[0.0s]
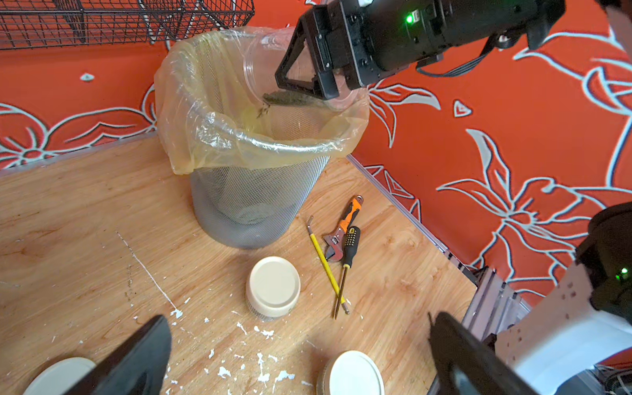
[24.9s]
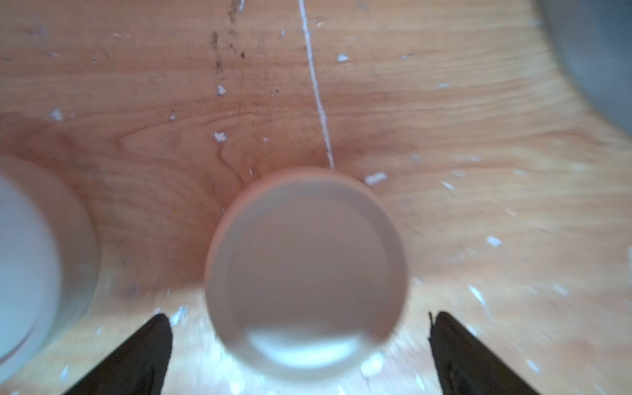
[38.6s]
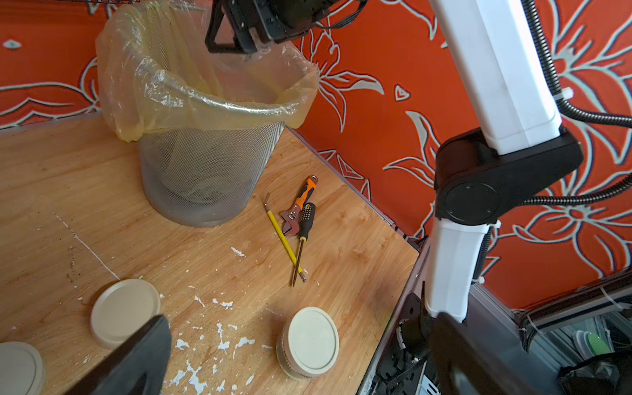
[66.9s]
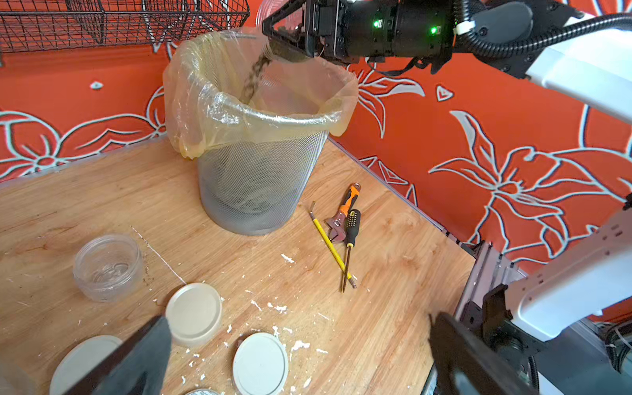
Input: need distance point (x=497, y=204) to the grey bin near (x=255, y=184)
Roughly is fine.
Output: 24 inches
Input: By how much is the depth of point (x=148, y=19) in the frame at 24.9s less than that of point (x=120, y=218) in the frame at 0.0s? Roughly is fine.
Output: 14 inches
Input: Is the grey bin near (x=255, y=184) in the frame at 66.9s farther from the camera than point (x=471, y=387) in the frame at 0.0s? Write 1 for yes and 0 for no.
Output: 1
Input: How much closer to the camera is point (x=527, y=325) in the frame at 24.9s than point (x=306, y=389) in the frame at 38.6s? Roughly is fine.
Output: 11 inches
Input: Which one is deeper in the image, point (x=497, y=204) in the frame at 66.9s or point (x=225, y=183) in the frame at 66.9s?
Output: point (x=497, y=204) in the frame at 66.9s
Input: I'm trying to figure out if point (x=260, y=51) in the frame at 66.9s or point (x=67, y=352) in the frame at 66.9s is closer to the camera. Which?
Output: point (x=67, y=352) in the frame at 66.9s
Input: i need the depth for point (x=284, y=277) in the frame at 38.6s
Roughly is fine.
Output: 20 inches
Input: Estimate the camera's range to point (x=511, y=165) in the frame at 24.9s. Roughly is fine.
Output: 5 inches
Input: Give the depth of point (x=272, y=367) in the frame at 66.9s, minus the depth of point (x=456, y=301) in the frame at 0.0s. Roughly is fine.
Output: -9 inches
